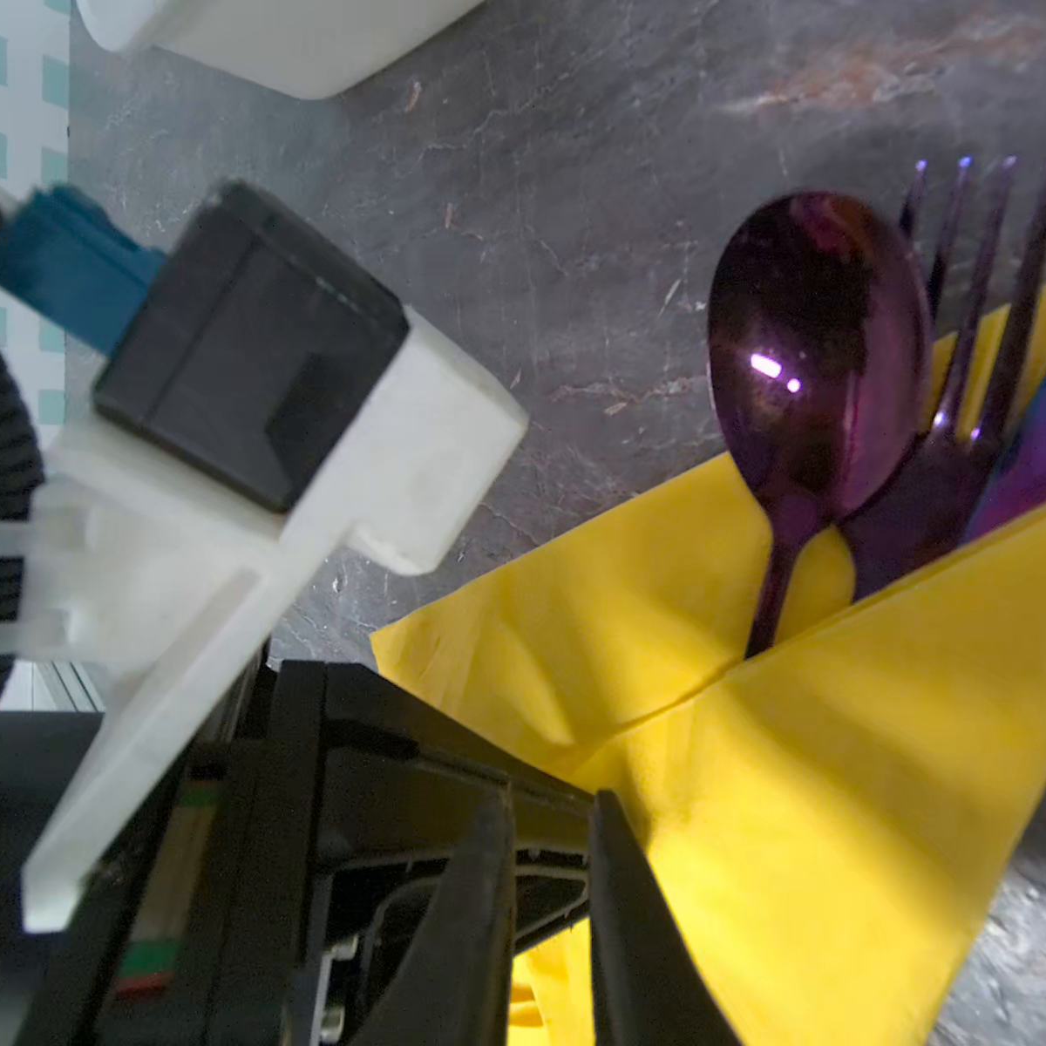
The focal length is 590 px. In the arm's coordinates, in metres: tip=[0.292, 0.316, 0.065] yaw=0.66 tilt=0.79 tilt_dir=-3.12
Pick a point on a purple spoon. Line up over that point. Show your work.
Purple spoon: at (815, 363)
Going straight down, the gripper lands at: (680, 733)
Gap right in the picture ≈ 0.032 m
Gap up in the picture ≈ 0.072 m
Picture right, in the arm's axes = (cos(yaw), sin(yaw)) = (cos(0.66), sin(0.66)) = (0.790, 0.613)
Picture up, in the arm's axes = (-sin(yaw), cos(yaw)) = (-0.613, 0.790)
Move = gap right × picture right + gap up × picture up = 0.032 × (0.790, 0.613) + 0.072 × (-0.613, 0.790) = (-0.019, 0.076) m
New position = tip + move = (0.292, 0.316) + (-0.019, 0.076) = (0.273, 0.392) m
Distance to move = √((-0.019)² + 0.076²) = 0.078 m
Lined up already (within 0.02 m)? 0.078 ≥ 0.02, so no
